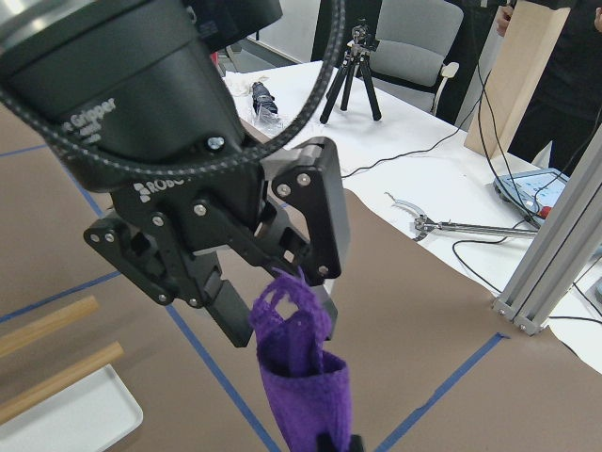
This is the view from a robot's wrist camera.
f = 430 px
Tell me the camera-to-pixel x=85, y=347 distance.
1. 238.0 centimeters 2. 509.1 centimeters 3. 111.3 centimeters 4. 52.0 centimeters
4. 52.0 centimeters
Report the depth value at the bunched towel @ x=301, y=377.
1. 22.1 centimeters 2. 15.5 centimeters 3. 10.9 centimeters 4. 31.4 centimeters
2. 15.5 centimeters
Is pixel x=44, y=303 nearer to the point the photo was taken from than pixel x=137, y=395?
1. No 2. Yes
1. No
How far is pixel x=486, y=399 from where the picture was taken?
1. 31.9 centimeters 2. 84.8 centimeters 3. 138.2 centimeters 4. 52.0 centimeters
4. 52.0 centimeters
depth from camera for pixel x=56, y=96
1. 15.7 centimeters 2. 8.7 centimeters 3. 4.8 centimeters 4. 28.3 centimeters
1. 15.7 centimeters
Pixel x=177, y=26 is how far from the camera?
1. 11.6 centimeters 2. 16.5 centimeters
2. 16.5 centimeters
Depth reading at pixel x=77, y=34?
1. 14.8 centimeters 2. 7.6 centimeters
1. 14.8 centimeters
